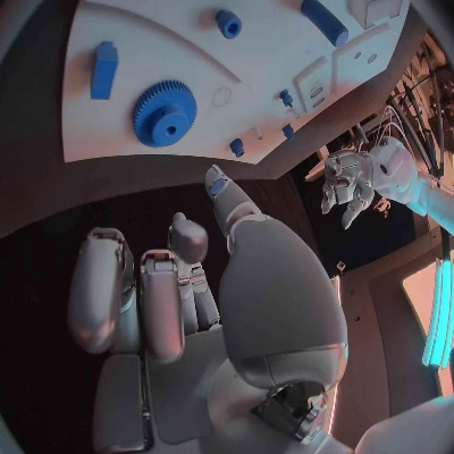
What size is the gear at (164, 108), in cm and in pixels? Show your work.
Physical size: about 4.7 cm
Edge pixels: (164, 81), (164, 146)
Size in the image = 146 - 81 = 65 px
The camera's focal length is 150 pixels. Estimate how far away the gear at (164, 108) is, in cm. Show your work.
Distance = focal length * physical size / size in the image = 150 * 4.7 / 65 = 10.8 cm
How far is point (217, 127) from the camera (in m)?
0.179
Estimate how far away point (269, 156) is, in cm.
38.4
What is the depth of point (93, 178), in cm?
13.1
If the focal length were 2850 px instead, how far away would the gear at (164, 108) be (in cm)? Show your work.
Distance = focal length * physical size / size in the image = 2850 * 4.7 / 65 = 206.1 cm
